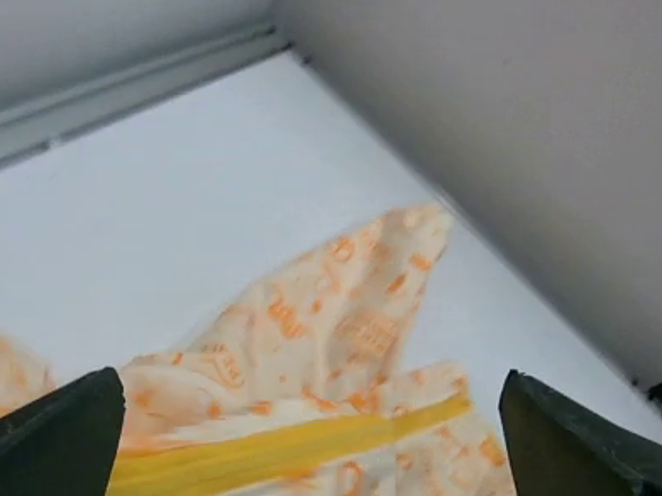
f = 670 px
Query: More than 90 centimeters between the camera and the spot at x=427, y=275? True or false?
Result: false
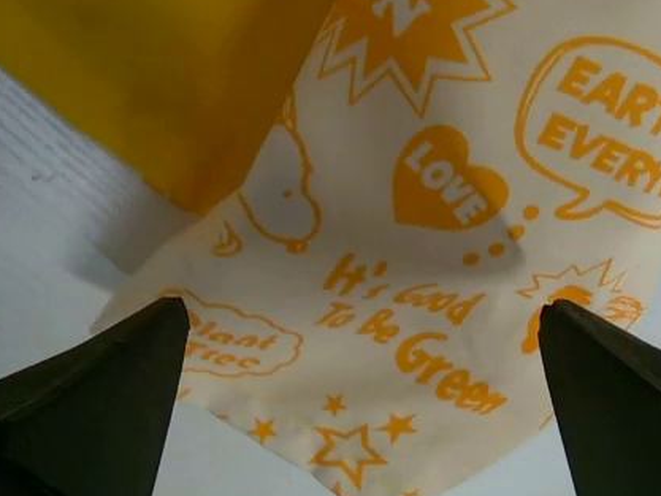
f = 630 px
Query: More than 20 centimeters between the camera and the spot at x=87, y=390? True or false?
Result: false
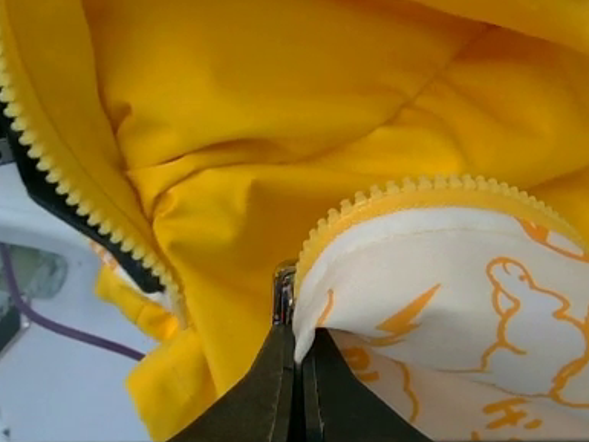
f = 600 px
Query: More than 24 centimeters between the camera and the spot at x=144, y=280? True or false?
Result: false
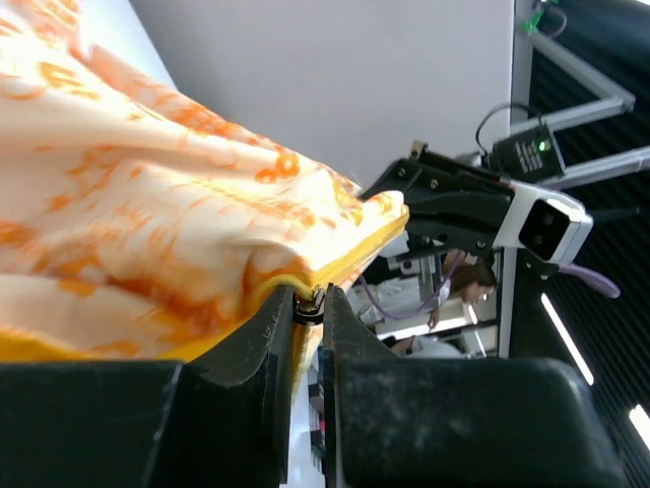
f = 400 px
Query: More than 600 centimeters between the camera and the spot at x=493, y=322? True or false?
Result: false
